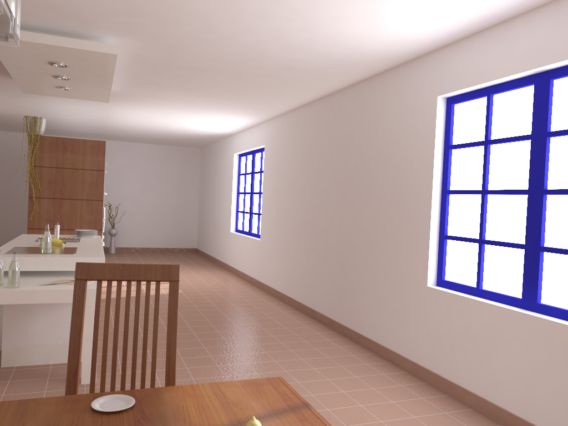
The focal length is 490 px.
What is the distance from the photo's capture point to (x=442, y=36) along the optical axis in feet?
11.3

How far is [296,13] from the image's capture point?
3142 millimetres

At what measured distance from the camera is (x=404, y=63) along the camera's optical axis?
4.10 metres

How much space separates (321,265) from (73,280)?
2711 mm

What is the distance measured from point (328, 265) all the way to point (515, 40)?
294 cm

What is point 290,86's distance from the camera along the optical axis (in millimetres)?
5095

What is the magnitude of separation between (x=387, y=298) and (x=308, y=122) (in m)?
2.57

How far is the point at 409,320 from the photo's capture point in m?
3.92

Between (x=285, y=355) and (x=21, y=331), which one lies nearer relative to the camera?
(x=21, y=331)

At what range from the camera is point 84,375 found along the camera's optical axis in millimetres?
3315

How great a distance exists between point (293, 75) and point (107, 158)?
7542 mm

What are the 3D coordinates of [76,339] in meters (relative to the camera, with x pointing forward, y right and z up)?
(1.55, -0.65, -0.40)

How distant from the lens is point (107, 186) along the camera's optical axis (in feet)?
36.3

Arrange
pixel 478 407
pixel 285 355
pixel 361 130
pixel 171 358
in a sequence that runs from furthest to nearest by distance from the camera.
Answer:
pixel 361 130 → pixel 285 355 → pixel 478 407 → pixel 171 358

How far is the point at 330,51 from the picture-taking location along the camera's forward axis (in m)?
3.89

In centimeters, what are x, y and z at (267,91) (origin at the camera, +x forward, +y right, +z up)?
(538, -18, 133)

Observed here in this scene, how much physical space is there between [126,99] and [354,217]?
338 cm

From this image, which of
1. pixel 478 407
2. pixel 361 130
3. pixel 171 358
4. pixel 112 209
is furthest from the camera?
pixel 112 209

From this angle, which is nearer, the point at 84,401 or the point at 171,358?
the point at 84,401

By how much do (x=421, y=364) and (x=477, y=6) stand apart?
2.52 meters

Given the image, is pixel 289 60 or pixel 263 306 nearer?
pixel 289 60

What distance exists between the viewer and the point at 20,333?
3.59 metres

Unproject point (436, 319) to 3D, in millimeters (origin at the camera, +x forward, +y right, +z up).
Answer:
(3612, 1118, -780)
